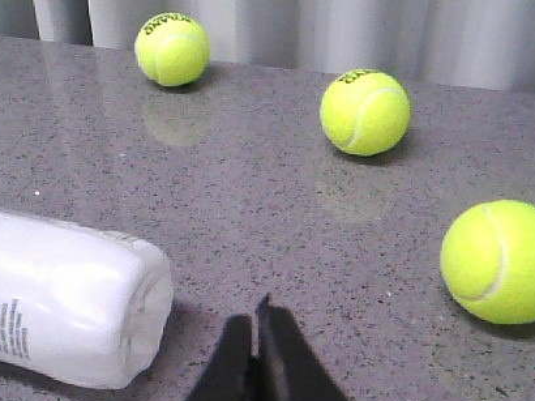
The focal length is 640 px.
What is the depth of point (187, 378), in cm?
31.8
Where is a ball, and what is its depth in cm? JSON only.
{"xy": [508, 264], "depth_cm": 32.2}
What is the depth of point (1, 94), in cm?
59.1
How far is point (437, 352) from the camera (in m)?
0.332
